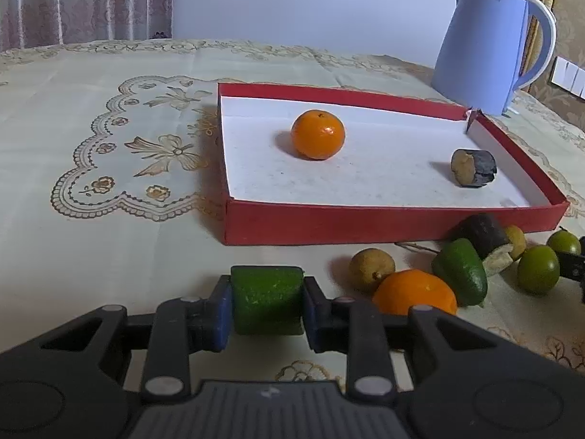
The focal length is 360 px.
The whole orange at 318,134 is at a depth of 0.280 m.
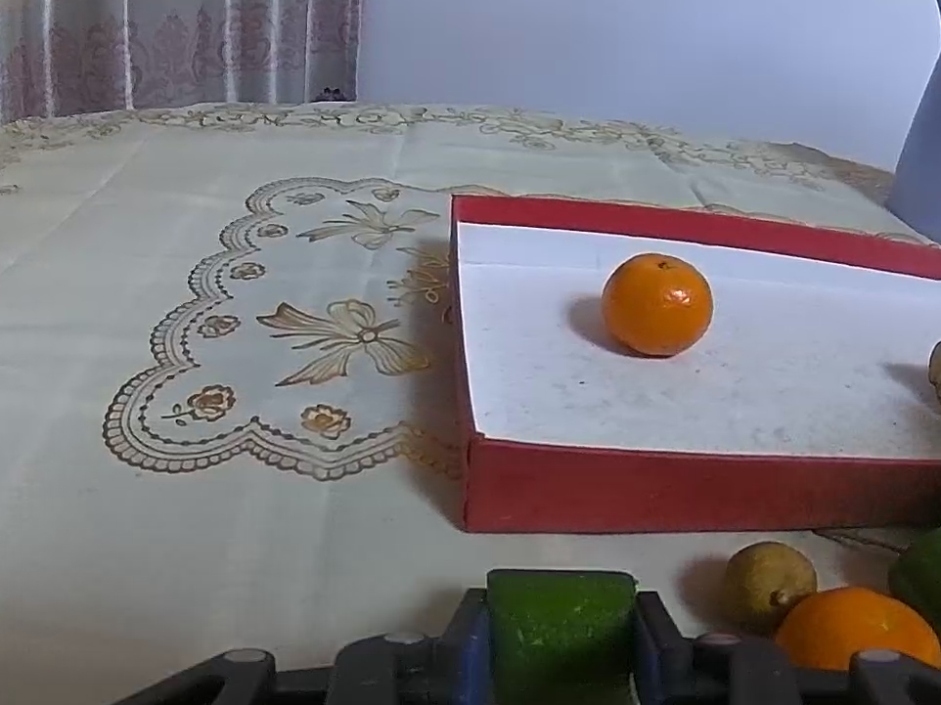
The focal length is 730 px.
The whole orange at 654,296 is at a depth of 0.279 m.
